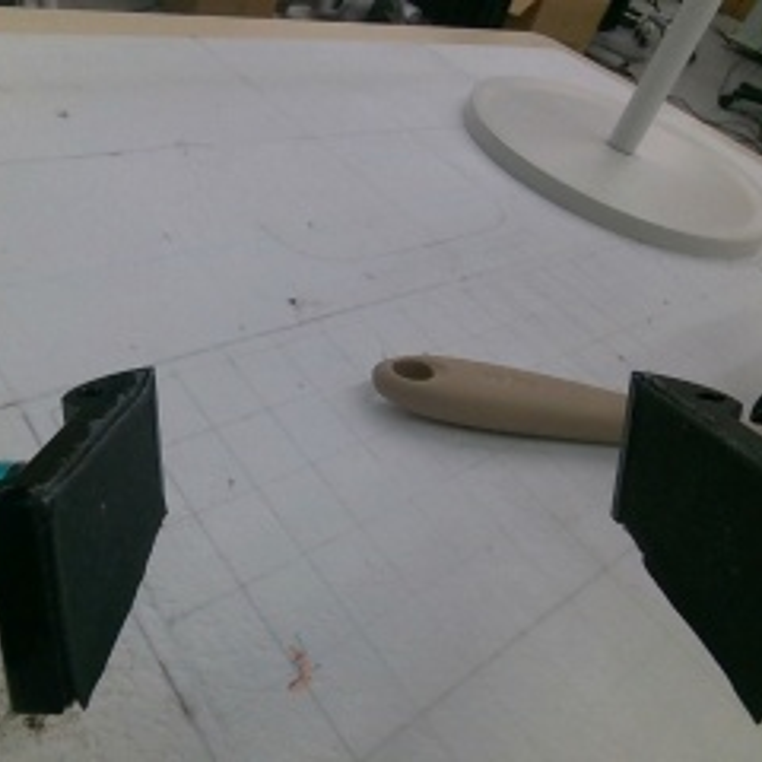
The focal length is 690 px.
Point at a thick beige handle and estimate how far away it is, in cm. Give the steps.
Position in the image: (481, 395)
Edge pixels: (493, 431), (503, 365)
Apparent size = √((503 − 493)² + (431 − 365)²) = 67 px
Physical size ≈ 2.2 cm
Depth = focal length × physical size ÷ apparent size = 690 × 2.2 ÷ 67 = 22.7 cm
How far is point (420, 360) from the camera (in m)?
0.229
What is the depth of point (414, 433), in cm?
22.6
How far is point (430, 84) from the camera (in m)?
0.479
